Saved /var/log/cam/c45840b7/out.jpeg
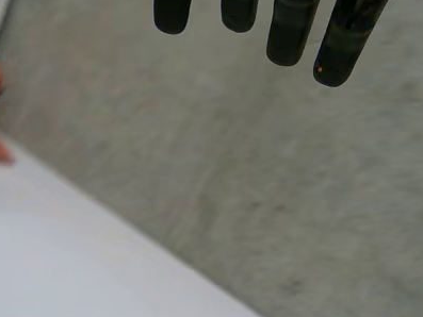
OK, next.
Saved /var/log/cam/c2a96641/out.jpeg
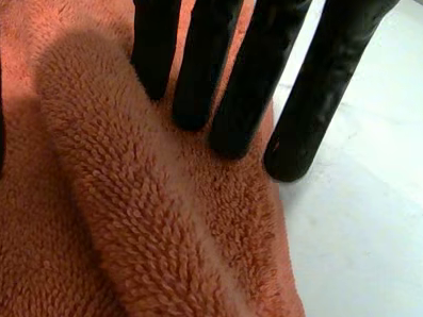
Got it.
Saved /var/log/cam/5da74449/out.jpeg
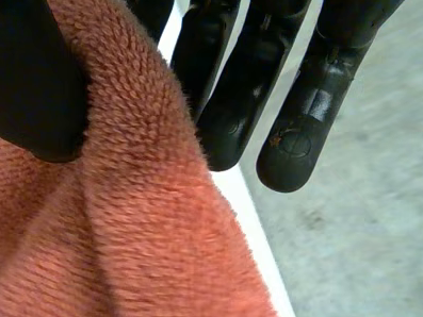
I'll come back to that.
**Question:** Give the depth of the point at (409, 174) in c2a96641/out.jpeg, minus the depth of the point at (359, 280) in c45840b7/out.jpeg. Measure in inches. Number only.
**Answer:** -17

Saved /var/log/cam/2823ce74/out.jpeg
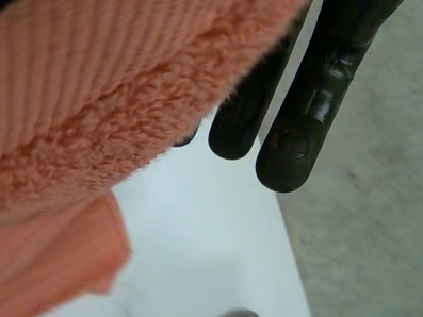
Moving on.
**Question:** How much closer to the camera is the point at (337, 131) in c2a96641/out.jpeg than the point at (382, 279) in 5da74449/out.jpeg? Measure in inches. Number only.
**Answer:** 12

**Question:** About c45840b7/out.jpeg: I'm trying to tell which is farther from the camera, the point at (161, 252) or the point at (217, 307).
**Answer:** point at (161, 252)

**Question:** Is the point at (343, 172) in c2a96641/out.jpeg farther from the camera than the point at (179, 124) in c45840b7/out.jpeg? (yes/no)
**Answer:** no

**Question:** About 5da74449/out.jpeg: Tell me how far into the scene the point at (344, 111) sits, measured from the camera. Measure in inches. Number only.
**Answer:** 22

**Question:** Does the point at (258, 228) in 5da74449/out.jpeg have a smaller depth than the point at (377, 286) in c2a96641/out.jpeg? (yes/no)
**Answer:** no

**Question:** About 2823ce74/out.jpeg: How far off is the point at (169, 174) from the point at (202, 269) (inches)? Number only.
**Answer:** 4

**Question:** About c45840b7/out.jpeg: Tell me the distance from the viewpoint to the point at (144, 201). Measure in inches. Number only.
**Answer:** 30

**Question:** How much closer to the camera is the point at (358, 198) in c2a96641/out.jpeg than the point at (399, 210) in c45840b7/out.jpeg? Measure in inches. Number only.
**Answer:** 17

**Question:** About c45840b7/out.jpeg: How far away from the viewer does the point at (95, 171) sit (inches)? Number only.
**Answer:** 31

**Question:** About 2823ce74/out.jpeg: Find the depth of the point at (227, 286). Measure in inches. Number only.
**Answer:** 17

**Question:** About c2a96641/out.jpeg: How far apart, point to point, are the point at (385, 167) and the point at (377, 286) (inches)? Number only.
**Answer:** 3

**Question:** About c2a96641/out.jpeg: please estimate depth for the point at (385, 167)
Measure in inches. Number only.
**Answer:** 8

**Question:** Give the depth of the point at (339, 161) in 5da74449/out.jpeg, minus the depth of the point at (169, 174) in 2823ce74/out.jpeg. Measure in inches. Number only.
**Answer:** 7

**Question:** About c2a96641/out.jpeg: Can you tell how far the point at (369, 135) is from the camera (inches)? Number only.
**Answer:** 9

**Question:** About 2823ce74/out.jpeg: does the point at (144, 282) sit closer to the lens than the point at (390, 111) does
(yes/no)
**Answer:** yes

